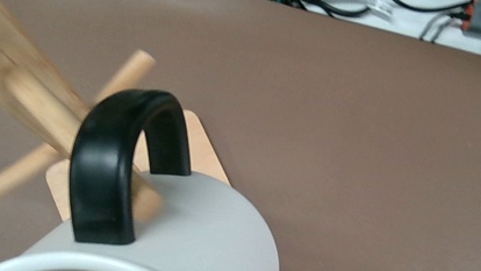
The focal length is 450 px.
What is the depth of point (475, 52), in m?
0.543
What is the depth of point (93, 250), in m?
0.112
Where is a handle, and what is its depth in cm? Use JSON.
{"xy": [115, 162], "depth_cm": 11.0}
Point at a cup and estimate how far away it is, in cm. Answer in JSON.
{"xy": [166, 270], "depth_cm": 11.2}
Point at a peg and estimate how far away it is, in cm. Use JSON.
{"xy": [12, 180], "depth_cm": 22.8}
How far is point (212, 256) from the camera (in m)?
0.129
